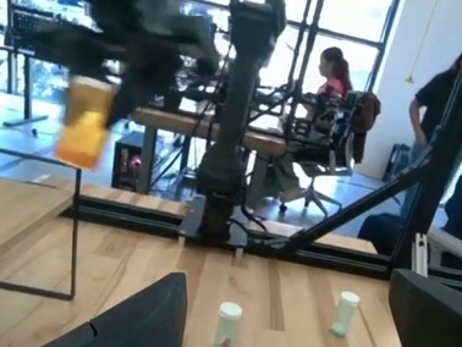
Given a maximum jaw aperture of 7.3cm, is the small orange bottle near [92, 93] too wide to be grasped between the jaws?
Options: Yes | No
No

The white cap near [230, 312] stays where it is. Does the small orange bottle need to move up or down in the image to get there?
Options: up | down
down

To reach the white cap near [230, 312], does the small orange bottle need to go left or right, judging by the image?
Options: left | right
right

